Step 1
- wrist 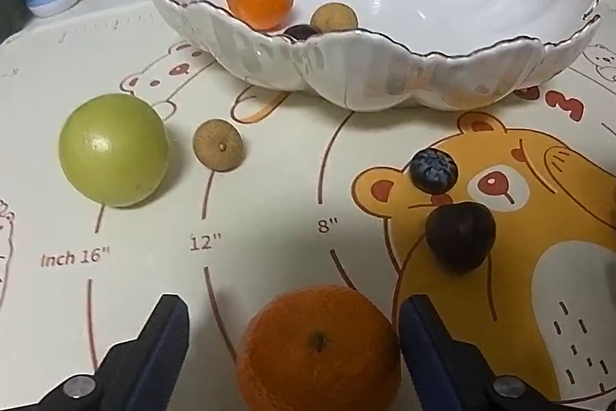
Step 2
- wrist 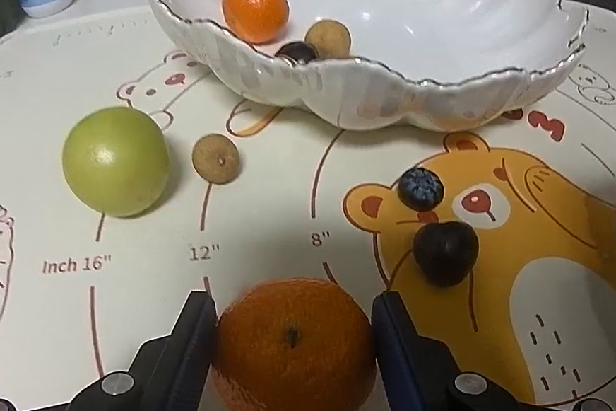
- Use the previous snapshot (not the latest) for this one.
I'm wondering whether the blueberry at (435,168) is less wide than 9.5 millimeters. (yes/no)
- No
